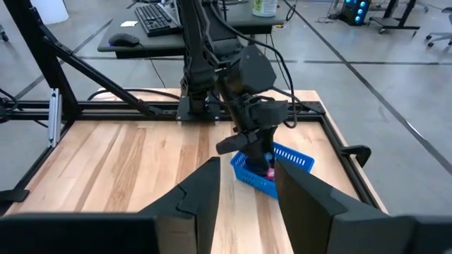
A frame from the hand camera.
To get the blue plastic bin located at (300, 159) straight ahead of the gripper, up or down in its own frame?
Down.
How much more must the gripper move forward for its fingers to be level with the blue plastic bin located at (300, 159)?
0.360m.
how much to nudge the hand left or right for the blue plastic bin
Right: 0.154m.
